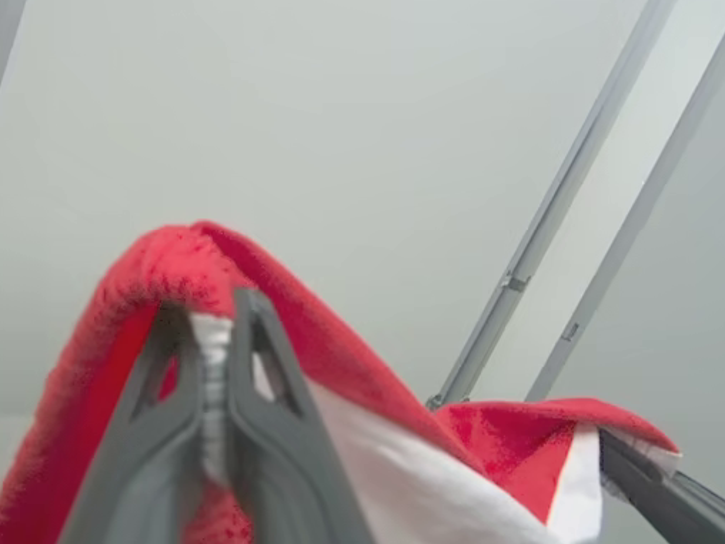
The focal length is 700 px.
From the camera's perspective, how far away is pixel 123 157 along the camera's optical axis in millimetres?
749

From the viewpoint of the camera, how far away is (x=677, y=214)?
51.05 inches

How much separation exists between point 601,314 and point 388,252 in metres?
0.461

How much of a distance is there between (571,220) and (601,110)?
0.203 m

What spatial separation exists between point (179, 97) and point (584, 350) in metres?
0.916

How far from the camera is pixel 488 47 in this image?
3.490ft

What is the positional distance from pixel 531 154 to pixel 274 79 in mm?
563

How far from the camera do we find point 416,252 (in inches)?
45.87

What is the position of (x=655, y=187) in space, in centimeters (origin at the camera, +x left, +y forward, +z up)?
(-50.0, 132.2, 14.7)

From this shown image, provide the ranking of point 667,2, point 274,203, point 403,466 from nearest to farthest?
point 403,466
point 274,203
point 667,2

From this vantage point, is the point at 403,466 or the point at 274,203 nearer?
the point at 403,466

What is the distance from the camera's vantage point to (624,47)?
1.292m

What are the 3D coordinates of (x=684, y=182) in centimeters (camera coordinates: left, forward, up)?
(-53.5, 129.3, 15.3)

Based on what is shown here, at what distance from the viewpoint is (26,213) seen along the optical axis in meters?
0.701

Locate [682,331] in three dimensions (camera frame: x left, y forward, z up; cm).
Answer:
(-52.1, 127.0, -9.9)

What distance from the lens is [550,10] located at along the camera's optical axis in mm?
1115

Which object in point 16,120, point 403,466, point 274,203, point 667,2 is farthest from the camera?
point 667,2

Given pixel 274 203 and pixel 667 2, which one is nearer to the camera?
pixel 274 203

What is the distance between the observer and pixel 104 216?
0.766m

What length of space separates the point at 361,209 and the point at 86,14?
49.7 cm

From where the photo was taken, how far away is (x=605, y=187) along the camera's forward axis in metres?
1.353

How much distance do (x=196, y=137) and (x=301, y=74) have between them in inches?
6.25
